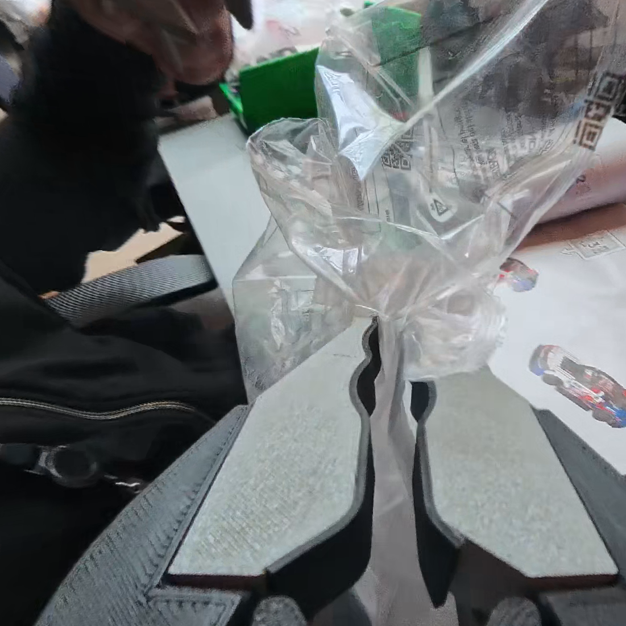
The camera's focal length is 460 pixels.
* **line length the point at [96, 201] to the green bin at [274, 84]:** 34.8 centimeters
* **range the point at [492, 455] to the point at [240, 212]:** 55.3 centimeters
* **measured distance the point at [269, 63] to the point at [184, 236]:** 67.8 centimeters
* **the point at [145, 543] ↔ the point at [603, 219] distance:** 45.0 centimeters
